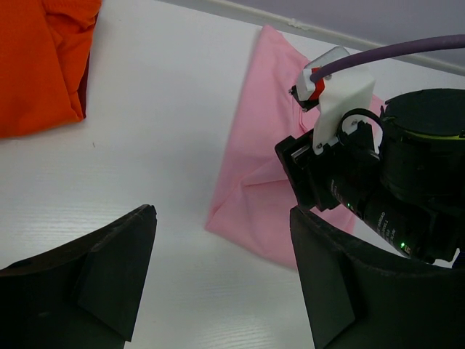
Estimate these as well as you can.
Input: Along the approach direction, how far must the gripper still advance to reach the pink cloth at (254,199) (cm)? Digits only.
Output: 14.9
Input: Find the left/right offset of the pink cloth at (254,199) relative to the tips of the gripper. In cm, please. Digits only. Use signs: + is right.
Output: 3.5
